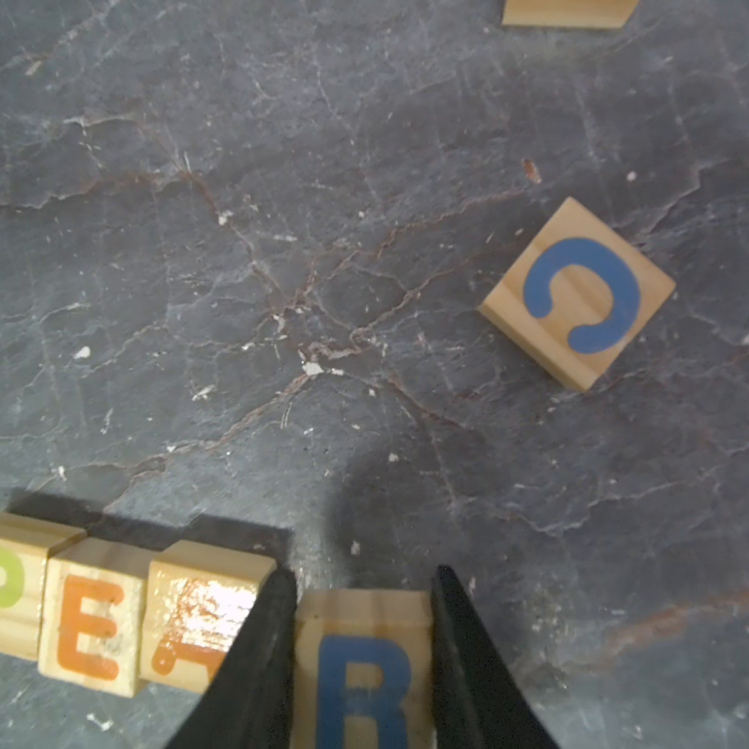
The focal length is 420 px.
Query: Would shifting the blue letter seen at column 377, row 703 to the right, in the camera's view, reduce its clearance from the block seen at column 582, row 289?
Result: Yes
Query: Looking from the bottom of the picture upward, is the blue letter seen later than the block seen at column 582, row 289?
Result: No
Query: If sunlight bounced off a mirror at the blue letter and landed on the block seen at column 582, row 289, which way in the frame would the reflected light travel, right or left?
Result: Right
